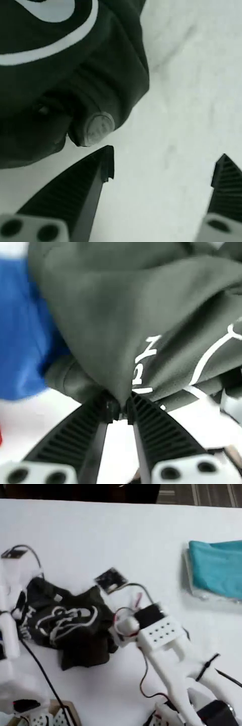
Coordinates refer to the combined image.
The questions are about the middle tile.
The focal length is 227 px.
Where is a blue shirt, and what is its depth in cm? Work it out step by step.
Location: (2, 327)
Endpoints: (19, 399), (20, 259)
Apparent span = √((20 − 19)² + (399 − 259)²) = 140 px
Real span ≈ 8.1 cm
Distance = focal length × real span ÷ apparent span = 227 × 8.1 ÷ 140 = 13.1 cm
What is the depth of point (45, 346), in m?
0.133
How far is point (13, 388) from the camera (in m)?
0.138
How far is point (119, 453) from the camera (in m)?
0.236
